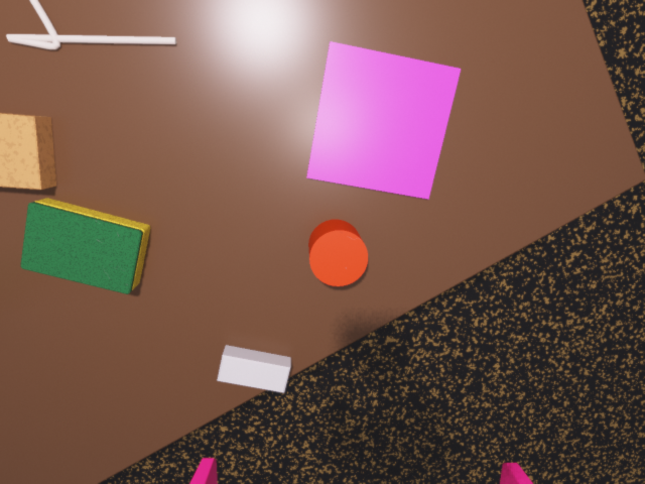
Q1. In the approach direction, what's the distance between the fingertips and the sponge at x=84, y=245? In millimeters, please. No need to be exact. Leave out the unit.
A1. 253

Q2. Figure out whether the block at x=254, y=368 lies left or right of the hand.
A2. left

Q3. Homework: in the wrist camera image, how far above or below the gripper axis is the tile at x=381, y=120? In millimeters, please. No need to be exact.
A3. up by 85

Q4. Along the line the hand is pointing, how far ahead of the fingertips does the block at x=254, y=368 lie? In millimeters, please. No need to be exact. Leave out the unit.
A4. 266

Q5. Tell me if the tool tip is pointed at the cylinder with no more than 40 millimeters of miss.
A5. yep

